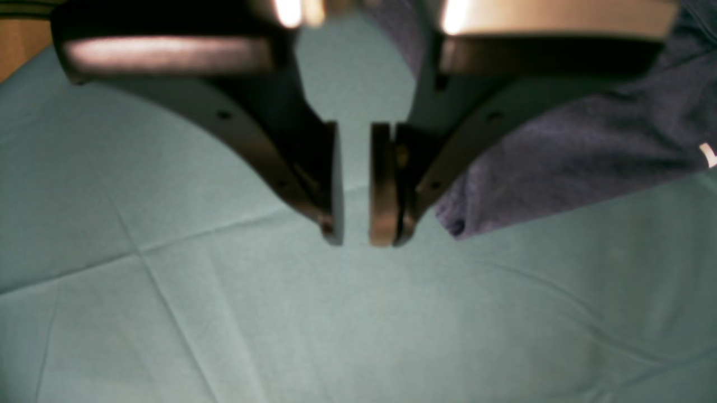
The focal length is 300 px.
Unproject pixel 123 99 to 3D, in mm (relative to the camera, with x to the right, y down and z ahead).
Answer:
(-180, -78, 232)

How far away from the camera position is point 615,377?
0.270 m

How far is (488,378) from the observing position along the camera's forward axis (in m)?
0.280

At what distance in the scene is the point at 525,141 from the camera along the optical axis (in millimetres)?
210

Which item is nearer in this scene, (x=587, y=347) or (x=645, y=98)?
(x=645, y=98)

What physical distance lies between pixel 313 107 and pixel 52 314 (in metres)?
0.336

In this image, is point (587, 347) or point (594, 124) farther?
point (587, 347)

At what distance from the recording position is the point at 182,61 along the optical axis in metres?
0.040

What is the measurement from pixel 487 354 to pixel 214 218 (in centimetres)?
26.9

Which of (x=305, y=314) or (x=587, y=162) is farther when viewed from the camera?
(x=305, y=314)

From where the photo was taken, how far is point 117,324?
29.3 cm

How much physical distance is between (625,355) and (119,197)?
45.6cm

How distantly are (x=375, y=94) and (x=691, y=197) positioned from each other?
24.9 cm

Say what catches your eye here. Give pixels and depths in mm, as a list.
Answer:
- shirt (588, 151): 209 mm

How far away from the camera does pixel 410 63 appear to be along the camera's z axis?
0.675 ft

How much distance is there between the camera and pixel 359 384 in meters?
0.294

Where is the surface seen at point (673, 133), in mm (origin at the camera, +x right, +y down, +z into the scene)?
(209, -45, 198)

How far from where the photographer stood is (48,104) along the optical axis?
23.8 cm
